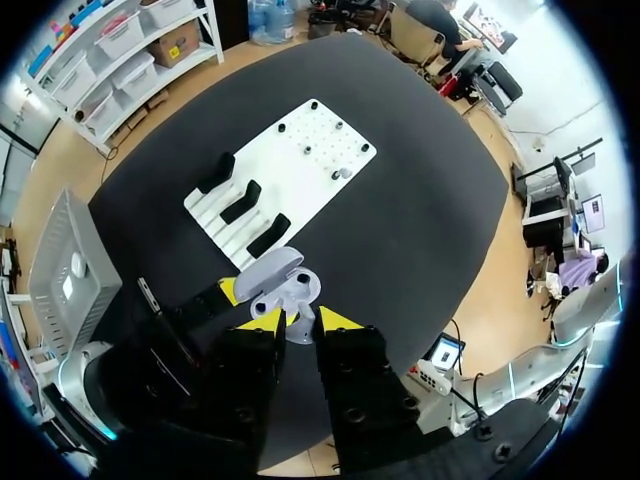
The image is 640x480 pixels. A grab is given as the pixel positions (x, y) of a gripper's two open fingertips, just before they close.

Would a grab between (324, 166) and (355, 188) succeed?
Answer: Yes

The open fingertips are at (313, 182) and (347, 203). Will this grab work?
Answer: No

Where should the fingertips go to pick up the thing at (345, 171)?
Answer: [[324, 166], [356, 187]]

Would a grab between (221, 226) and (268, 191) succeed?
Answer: Yes

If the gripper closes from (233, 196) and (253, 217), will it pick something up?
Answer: Yes

